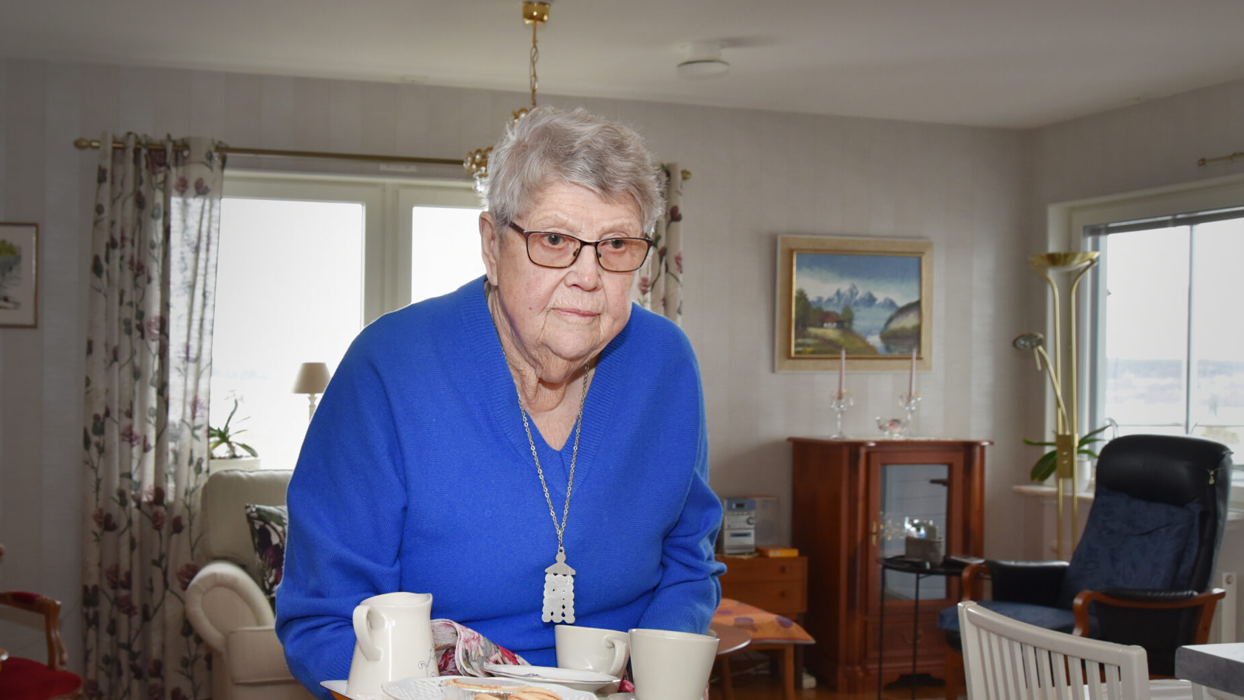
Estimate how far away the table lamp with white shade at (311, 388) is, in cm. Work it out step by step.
Endpoints: (319, 361), (312, 419)
True size ≈ 23.1 cm
Apparent size = √((319 - 312)² + (419 - 361)²) = 58 px
Focal length ≈ 1240 px
Depth = focal length × true size / apparent size = 1240 × 23.1 / 58 = 493.9 cm
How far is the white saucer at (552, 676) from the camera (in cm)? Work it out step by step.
Endpoints: (485, 667), (617, 684)
True size ≈ 12.5 cm
Apparent size = √((617 - 485)² + (684 - 667)²) = 133 px
Depth = focal length × true size / apparent size = 1240 × 12.5 / 133 = 116.5 cm
